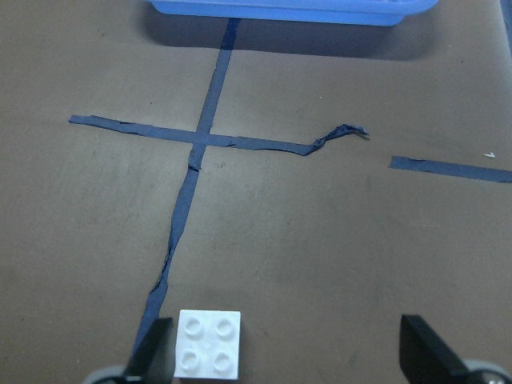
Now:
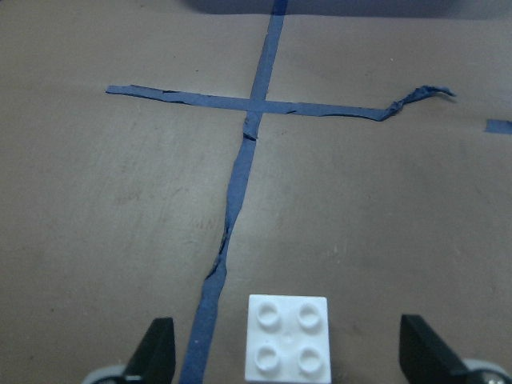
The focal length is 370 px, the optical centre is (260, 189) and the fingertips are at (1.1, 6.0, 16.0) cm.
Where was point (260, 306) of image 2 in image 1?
[187, 319]
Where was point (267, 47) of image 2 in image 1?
[214, 82]
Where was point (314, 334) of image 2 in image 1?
[227, 341]
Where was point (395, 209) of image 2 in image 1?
[308, 234]
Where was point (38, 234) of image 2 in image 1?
[9, 254]
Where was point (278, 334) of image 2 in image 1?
[200, 341]
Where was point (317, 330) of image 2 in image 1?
[230, 338]
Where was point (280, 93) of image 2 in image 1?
[222, 127]
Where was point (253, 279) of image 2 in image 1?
[188, 294]
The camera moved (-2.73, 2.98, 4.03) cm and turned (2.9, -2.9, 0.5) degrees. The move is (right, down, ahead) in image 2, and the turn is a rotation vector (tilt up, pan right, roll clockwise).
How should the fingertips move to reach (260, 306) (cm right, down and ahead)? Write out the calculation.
In image 1: (187, 319)
Lens distortion: small
With the camera's turn undone = (187, 319) rotated by (-2.9, 2.9, -0.5) degrees = (206, 340)
Shift in x = 206 − 260 = -54 px
Pixels from centre = 206 − 260 = -54 px
Depth = (focal length × move right − pixels from centre × move ahead) / shift = (370 × (-2.73) − (-54) × 4.03) / (-54) = (-1010.1 − (-217.62)) / (-54) = -792.48 / (-54) = 14.7 cm
Right of the camera = (x − centre x) × depth / focal length = (260 − 260) × 14.7 / 370 = 0.0 cm
Down from the camera = (y − centre y) × depth / focal length = (306 − 189) × 14.7 / 370 = 4.6 cm
From the fingertips = (right, down, depth) − fingertips = (0.0, 4.6, 14.7) − (1.1, 6.0, 16.0) = (-1.1, -1.4, -1.3) cm
Between the fingers? maybe
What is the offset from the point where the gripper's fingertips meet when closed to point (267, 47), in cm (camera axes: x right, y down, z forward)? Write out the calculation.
In image 1: (214, 82)
Lens distortion: small
With the camera's turn undone = (214, 82) rotated by (-2.9, 2.9, -0.5) degrees = (233, 103)
Shift in y = 103 − 47 = 56 px
Pixels from centre = 103 − 189 = -86 px
Depth = (focal length × move down − pixels from centre × move ahead) / shift = (370 × 2.98 − (-86) × 4.03) / 56 = (1102.6 − (-346.58)) / 56 = 1449.18 / 56 = 25.9 cm
Right of the camera = (x − centre x) × depth / focal length = (267 − 260) × 25.9 / 370 = 0.5 cm
Down from the camera = (y − centre y) × depth / focal length = (47 − 189) × 25.9 / 370 = -9.9 cm
From the fingertips = (right, down, depth) − fingertips = (0.5, -9.9, 25.9) − (1.1, 6.0, 16.0) = (-0.6, -15.9, 9.9) cm
Between the fingers? no
